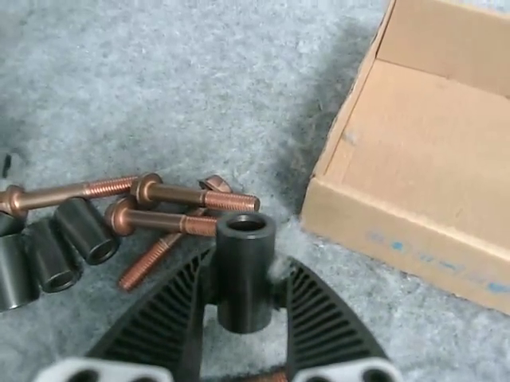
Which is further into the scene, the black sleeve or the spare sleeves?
the spare sleeves
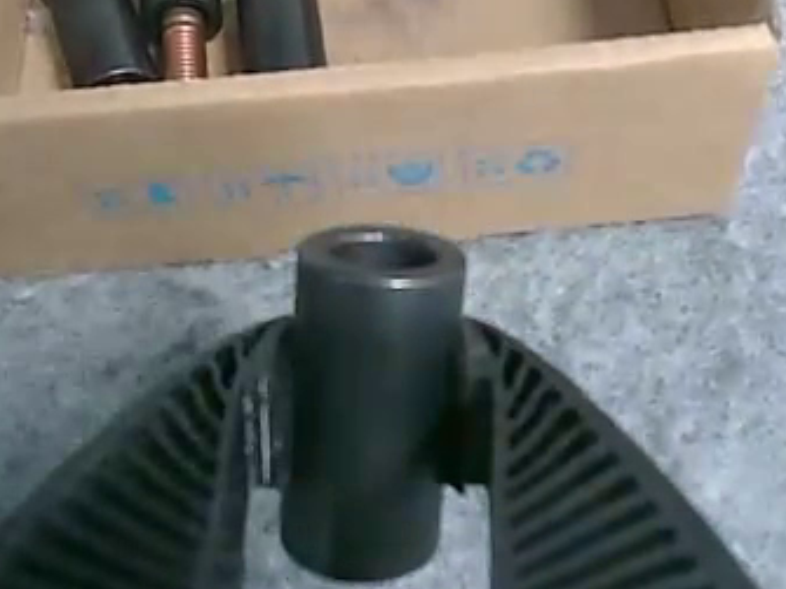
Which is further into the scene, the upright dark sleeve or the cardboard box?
the cardboard box
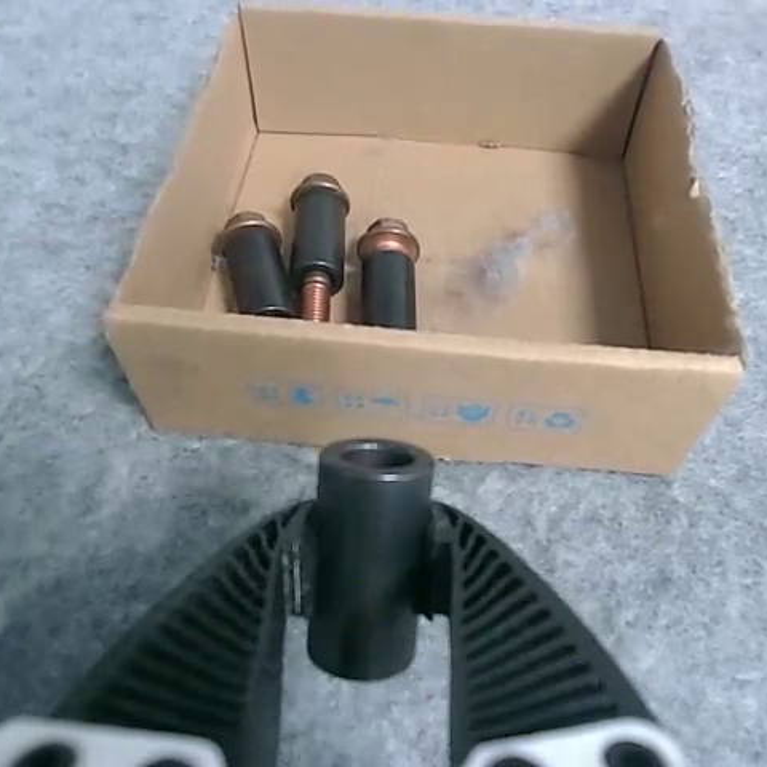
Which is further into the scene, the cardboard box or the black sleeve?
the cardboard box
